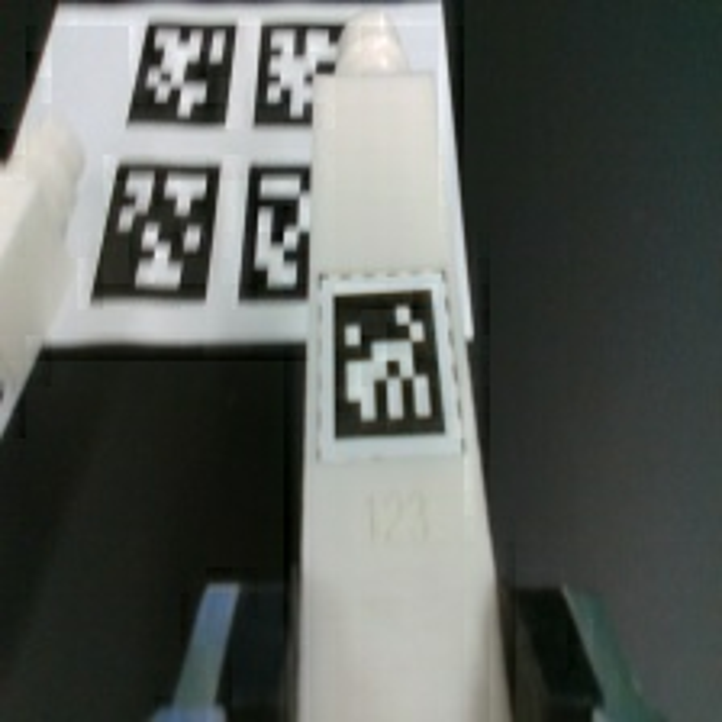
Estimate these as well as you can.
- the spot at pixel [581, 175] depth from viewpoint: 241 millimetres.
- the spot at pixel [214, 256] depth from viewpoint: 223 millimetres.
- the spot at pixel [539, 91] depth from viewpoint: 261 millimetres.
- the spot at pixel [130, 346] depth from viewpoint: 207 millimetres.
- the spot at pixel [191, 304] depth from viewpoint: 214 millimetres.
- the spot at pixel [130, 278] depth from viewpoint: 218 millimetres.
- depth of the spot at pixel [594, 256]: 225 millimetres.
